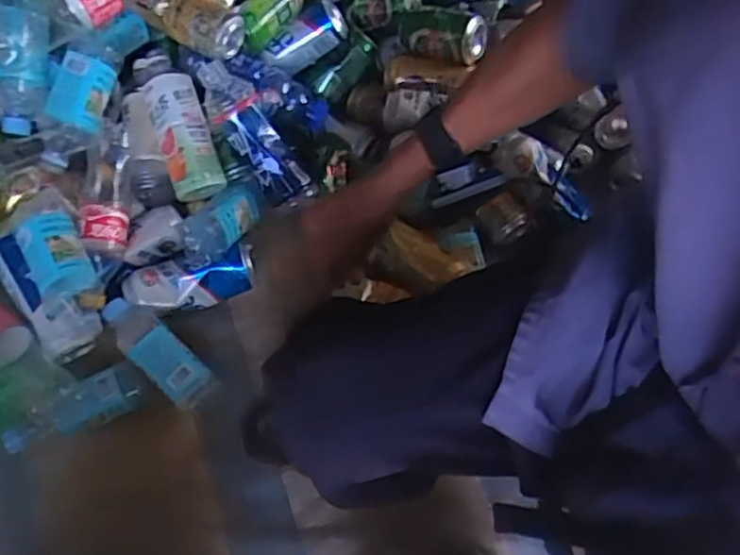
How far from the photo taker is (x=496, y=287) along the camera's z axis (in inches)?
18.22

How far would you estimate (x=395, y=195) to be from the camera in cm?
58.9

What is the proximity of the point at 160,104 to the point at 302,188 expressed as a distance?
21.2 cm

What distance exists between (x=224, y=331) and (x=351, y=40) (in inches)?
18.06

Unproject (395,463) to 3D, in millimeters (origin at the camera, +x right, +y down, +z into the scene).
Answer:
(16, 117, 420)

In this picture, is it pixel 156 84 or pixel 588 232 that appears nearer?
pixel 588 232

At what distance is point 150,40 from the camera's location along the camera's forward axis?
0.959m

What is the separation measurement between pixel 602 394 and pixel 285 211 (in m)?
0.548

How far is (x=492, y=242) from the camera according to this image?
3.020 feet

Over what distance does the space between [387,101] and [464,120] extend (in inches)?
16.21

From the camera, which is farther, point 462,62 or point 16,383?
point 462,62

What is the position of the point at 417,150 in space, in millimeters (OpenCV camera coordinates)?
(41, -108, 571)

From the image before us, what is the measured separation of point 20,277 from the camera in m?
0.804

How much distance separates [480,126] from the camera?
554mm

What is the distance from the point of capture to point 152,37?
0.956 meters

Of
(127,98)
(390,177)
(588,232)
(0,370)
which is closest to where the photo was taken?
(588,232)

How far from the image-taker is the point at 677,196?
321 millimetres

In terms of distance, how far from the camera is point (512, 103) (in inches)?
21.35

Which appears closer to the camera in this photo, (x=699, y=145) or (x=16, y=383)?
(x=699, y=145)

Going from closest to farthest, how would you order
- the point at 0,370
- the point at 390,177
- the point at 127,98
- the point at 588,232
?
the point at 588,232
the point at 390,177
the point at 0,370
the point at 127,98

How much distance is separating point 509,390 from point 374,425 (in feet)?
0.285

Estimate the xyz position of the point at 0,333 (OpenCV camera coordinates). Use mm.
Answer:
(-430, 65, 782)

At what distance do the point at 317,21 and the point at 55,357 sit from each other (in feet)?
1.874
